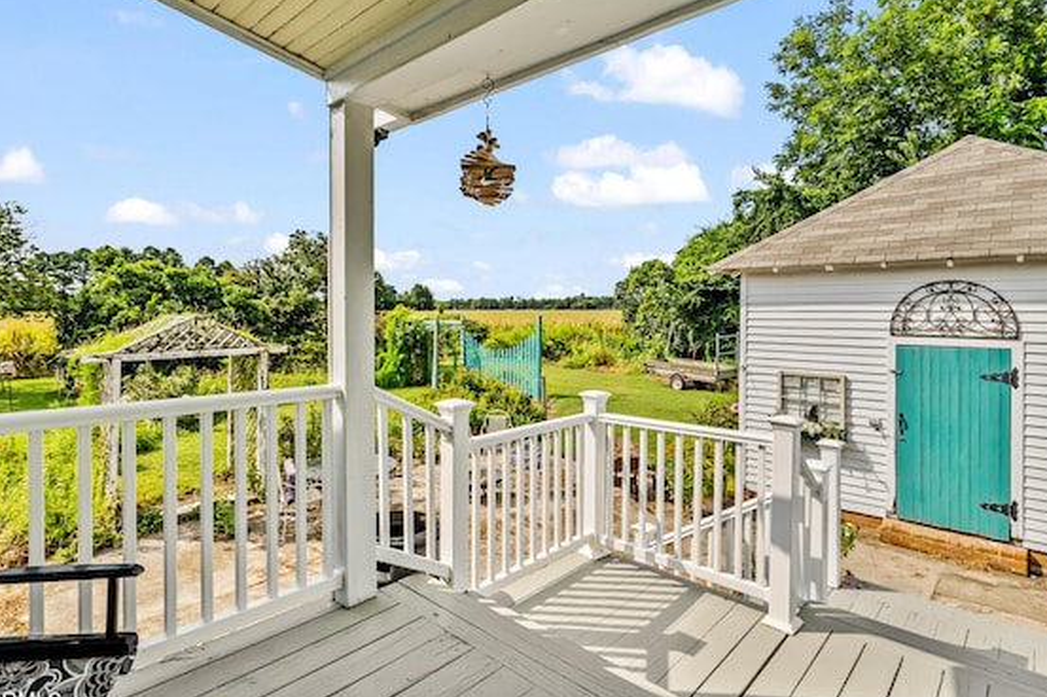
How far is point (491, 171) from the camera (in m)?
2.197
